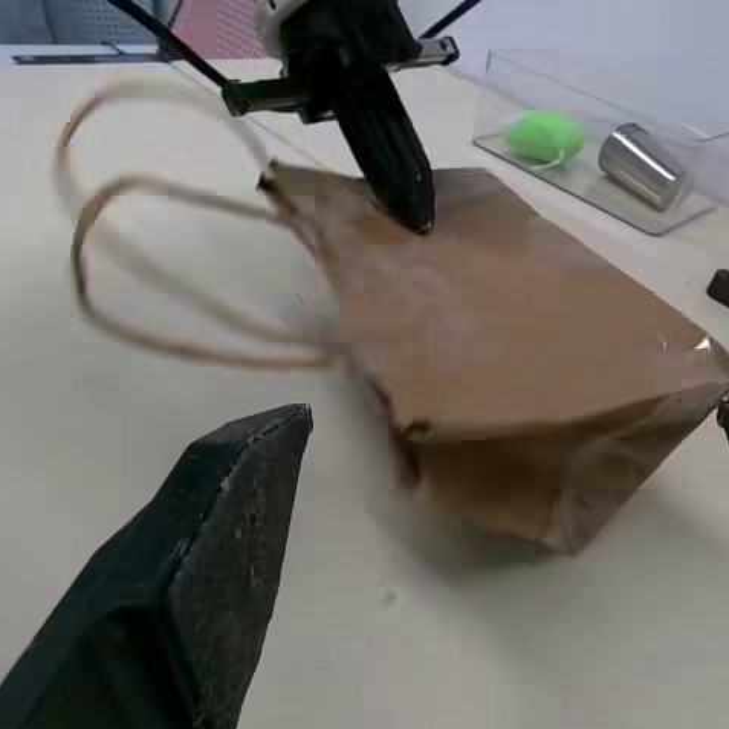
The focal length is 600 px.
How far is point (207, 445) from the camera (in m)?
0.078
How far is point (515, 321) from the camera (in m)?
0.239
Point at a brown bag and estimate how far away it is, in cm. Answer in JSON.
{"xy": [520, 306], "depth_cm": 24.6}
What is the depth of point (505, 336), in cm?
23.0
